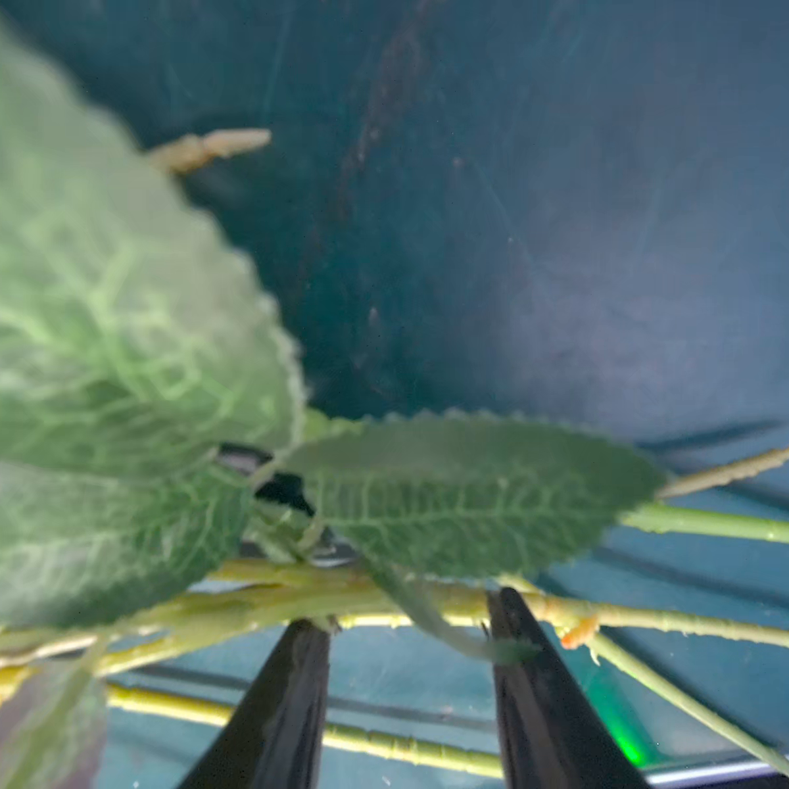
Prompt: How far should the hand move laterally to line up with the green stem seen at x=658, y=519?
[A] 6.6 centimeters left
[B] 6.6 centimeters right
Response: [B] 6.6 centimeters right

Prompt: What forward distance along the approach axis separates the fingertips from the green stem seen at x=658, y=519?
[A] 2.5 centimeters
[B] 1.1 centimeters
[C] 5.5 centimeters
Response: [A] 2.5 centimeters

